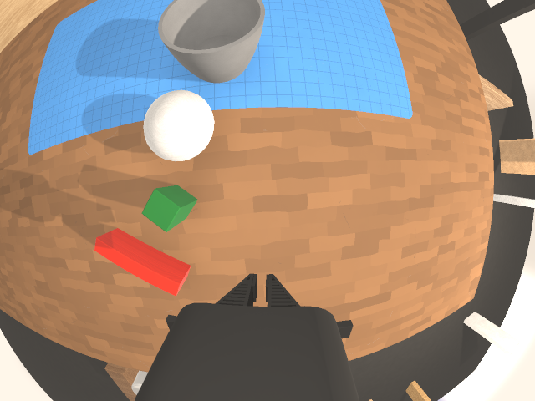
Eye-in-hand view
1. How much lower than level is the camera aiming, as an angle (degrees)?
82°
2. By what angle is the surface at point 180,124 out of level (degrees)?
25°
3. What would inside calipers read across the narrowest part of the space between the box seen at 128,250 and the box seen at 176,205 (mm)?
54 mm
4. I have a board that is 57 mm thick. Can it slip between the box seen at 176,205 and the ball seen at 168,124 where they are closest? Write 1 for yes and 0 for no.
0
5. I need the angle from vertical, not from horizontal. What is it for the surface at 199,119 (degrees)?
40°
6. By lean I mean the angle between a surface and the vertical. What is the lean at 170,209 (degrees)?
90°
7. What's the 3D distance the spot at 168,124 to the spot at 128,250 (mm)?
145 mm
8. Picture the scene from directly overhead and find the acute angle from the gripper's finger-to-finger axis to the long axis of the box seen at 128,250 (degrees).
25°
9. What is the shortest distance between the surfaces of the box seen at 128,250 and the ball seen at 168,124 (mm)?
110 mm
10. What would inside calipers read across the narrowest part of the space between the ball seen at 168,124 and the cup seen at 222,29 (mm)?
21 mm
